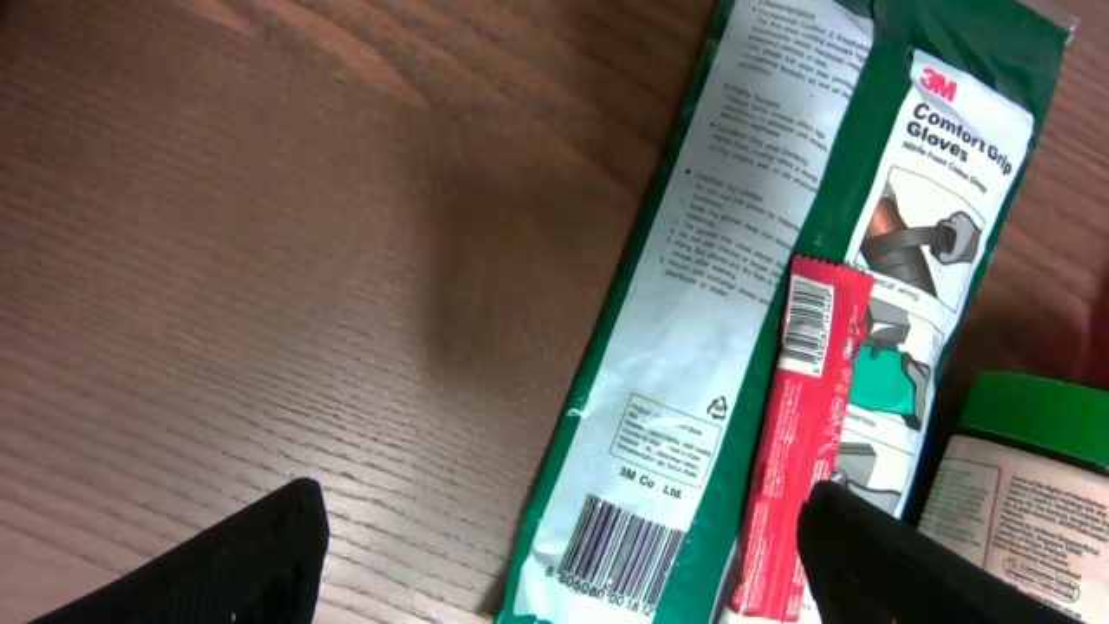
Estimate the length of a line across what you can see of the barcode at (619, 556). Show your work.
Actual size ≈ 3.5 cm
Endpoints: (571, 537), (666, 575)
Size in pixels = √((666 - 571)² + (575 - 537)²) = 102 px
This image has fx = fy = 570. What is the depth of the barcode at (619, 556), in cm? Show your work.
Distance = focal length · actual size / size in pixels = 570 · 3.5 / 102 = 19.6 cm
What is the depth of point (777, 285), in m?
0.19
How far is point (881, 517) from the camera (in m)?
0.08
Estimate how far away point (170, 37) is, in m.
0.18
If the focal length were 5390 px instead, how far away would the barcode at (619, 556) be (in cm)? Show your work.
Distance = focal length · actual size / size in pixels = 5390 · 3.5 / 102 = 185.0 cm
